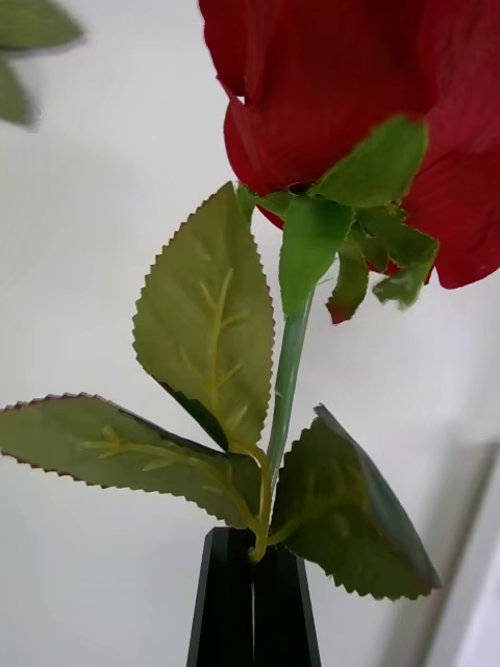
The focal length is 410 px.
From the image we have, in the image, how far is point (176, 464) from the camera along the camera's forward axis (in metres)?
0.091

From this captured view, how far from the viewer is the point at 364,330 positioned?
0.266m

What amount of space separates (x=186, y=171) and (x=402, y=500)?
0.265 metres

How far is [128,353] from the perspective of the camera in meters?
0.236

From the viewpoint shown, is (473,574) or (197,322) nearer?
(197,322)

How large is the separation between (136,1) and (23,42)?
0.061m

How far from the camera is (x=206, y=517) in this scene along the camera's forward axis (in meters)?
0.263

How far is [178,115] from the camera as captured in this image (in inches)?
8.69

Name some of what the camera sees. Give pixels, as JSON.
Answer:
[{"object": "rose", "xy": [343, 93]}]

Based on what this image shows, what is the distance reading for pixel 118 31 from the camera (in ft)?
0.683

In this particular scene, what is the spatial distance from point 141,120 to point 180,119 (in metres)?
0.021

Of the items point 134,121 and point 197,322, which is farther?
point 134,121

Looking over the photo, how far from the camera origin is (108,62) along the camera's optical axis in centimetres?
20.9

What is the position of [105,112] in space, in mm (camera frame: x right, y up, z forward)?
(-73, 117, 213)

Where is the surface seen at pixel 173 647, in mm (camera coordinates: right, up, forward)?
(-48, -211, 273)

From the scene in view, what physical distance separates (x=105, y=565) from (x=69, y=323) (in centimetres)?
15.3

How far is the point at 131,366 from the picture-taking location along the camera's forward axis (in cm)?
23.7
